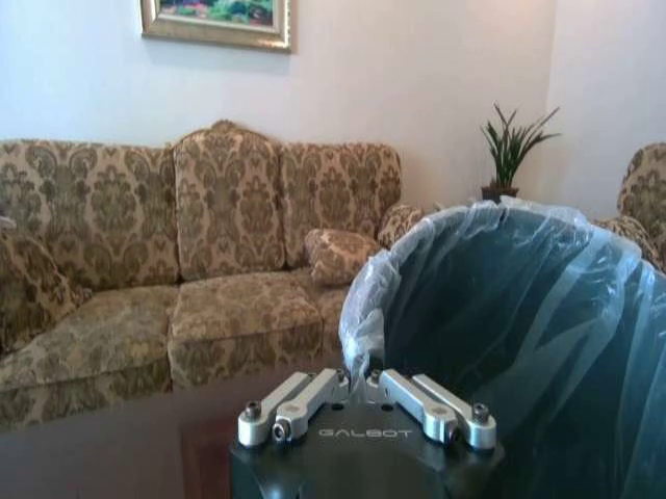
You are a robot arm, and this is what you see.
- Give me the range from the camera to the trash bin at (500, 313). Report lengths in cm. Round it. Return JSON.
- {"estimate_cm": 28}
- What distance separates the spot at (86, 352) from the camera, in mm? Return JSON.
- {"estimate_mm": 1098}
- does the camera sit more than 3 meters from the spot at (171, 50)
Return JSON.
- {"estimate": false}
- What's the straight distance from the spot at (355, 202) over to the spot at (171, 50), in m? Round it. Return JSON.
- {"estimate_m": 1.19}
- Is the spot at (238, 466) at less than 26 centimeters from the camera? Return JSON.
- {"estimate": true}
